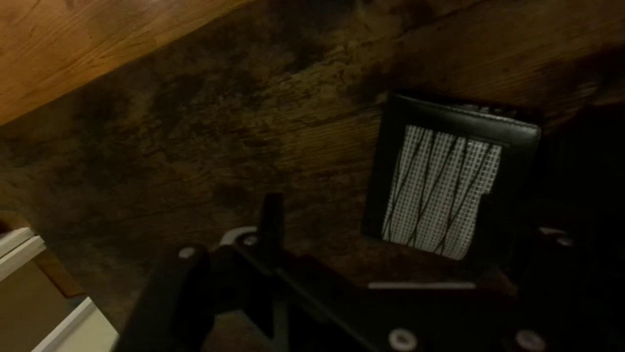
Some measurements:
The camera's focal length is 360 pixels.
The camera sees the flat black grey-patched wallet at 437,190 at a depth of 9.1 inches.
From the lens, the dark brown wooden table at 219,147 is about 11.6 inches away.
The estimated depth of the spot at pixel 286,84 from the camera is 9.9 inches.
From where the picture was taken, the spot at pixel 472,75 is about 8.6 inches away.
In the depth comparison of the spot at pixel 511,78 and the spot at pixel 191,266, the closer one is the spot at pixel 191,266.
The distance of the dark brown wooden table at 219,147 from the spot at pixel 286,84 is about 3.2 inches.
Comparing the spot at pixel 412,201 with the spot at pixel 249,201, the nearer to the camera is the spot at pixel 412,201.
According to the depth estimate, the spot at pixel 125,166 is 13.2 inches from the camera.
